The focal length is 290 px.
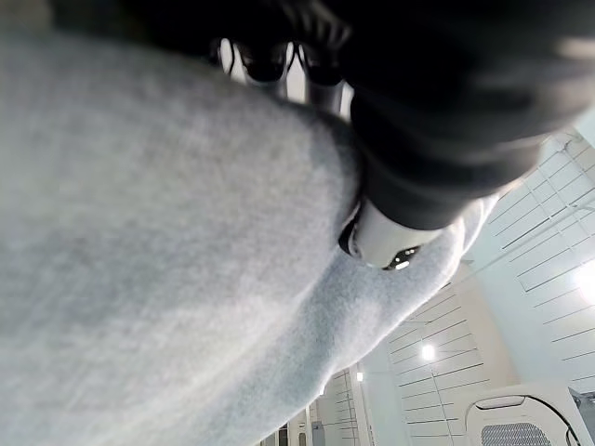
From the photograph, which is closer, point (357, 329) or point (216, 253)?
point (216, 253)

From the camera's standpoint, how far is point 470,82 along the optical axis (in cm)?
4.6

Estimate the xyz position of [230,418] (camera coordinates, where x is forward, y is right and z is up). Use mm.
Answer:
(110, -28, -68)

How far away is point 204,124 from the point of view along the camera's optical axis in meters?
0.057

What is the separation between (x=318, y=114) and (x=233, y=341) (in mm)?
67

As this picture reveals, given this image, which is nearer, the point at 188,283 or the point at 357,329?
the point at 188,283

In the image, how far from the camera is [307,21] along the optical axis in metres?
0.067

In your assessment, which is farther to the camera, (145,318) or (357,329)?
(357,329)

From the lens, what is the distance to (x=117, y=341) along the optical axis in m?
0.063

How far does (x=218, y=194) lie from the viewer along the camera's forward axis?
6.4 cm

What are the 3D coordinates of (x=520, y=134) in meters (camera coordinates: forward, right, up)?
(0.052, 0.039, 0.019)

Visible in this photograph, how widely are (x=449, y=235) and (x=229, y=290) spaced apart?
0.297ft

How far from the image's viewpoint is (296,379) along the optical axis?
4.60 inches

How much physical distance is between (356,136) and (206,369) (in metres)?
0.076

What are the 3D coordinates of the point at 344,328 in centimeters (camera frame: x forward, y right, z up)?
(11.5, 1.6, -3.5)

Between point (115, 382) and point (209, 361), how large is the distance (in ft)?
0.077

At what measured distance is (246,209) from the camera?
0.068 m

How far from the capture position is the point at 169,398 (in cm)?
8.1

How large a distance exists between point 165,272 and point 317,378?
0.265 ft

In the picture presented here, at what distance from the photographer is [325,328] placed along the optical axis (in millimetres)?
115
